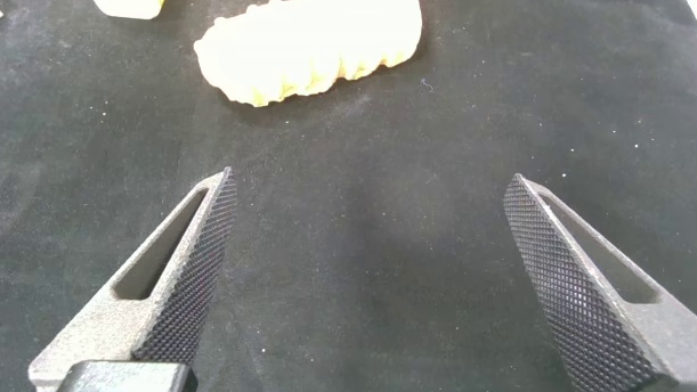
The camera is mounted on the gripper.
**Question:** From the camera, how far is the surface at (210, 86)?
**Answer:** About 241 mm from the camera.

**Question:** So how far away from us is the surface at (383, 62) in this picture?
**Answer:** Maybe 247 mm.

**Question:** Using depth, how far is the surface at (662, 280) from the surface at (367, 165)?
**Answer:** The distance is about 168 mm.

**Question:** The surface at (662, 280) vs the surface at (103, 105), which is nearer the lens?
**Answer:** Should be the surface at (662, 280).

